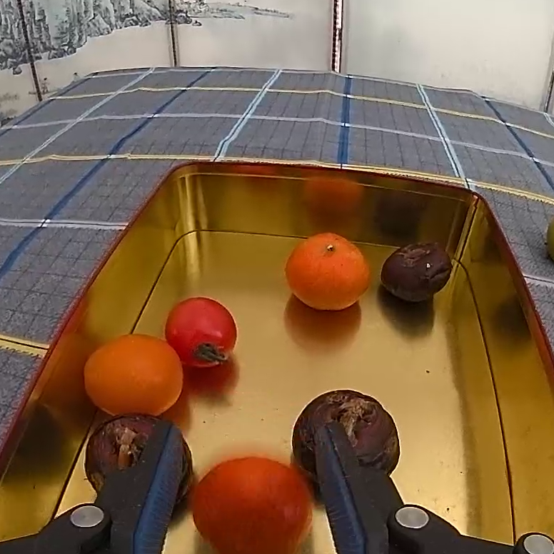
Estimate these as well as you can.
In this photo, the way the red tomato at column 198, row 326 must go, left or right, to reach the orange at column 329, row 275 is right.
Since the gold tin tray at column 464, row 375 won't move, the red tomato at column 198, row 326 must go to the right in the image to meet it.
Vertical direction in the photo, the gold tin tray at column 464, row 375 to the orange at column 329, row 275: up.
